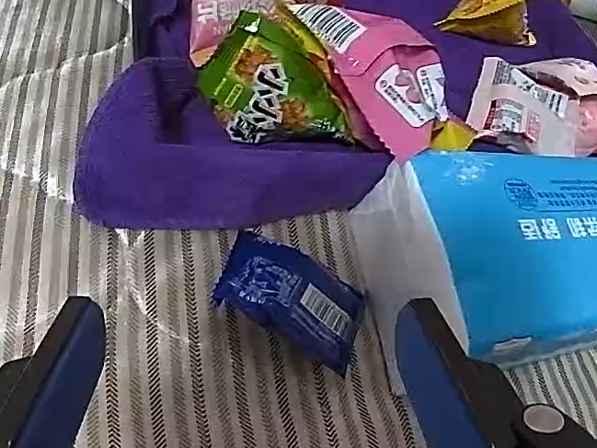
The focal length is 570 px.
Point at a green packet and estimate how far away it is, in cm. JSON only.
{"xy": [262, 86], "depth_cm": 24.0}
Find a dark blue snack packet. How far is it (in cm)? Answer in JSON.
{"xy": [278, 285], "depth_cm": 20.4}
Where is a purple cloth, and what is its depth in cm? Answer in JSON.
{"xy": [155, 160], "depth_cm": 21.2}
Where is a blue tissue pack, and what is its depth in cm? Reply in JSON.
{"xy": [538, 256], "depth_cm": 19.2}
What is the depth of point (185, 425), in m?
0.186
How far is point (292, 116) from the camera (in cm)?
25.0
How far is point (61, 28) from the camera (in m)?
0.296
